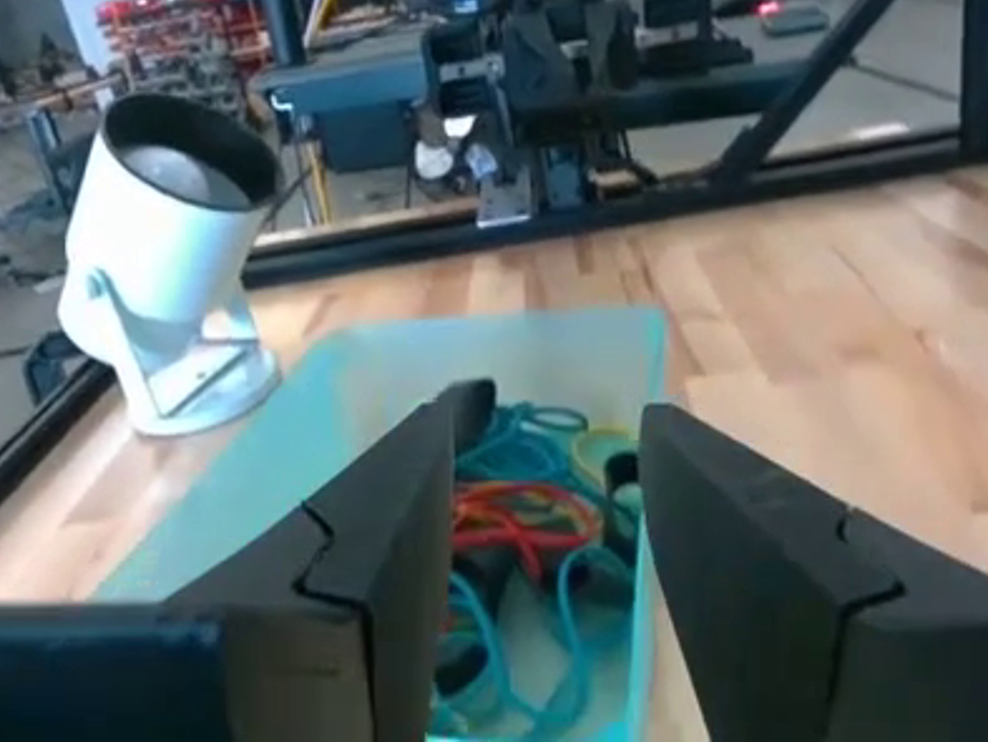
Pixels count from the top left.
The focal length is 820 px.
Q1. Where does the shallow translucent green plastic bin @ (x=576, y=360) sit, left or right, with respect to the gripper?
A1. right

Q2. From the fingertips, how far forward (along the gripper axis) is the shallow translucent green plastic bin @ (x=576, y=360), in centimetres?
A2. 28.5 cm

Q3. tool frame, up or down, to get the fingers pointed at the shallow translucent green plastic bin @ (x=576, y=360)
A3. down

